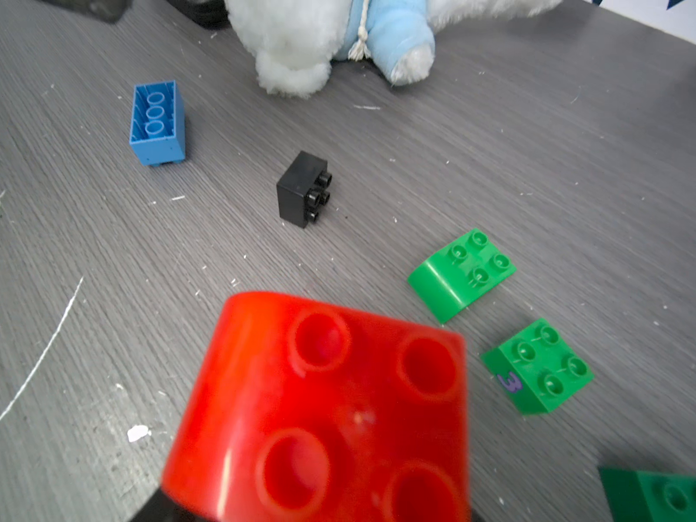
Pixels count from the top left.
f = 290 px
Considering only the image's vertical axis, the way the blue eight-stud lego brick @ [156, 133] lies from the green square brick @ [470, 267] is up.
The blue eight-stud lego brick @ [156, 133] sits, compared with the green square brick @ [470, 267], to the left in the photo.
